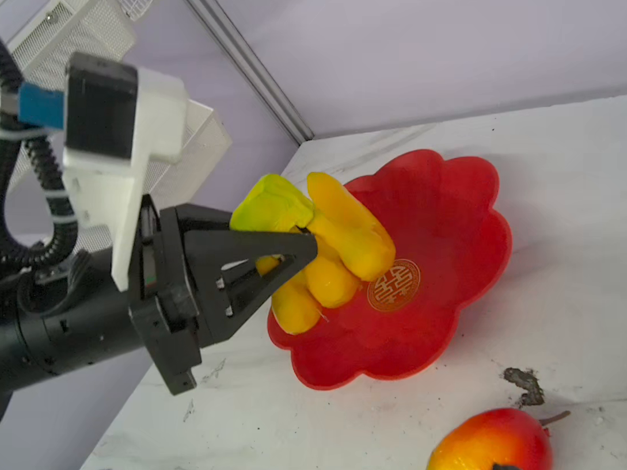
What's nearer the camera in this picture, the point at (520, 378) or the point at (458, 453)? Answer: the point at (458, 453)
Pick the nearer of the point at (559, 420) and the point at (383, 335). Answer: the point at (559, 420)
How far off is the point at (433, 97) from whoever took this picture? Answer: around 21.6 in
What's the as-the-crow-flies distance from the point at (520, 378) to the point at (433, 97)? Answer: around 15.1 in
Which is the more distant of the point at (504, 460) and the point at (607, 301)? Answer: the point at (607, 301)
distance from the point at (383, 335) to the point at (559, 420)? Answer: around 5.9 in
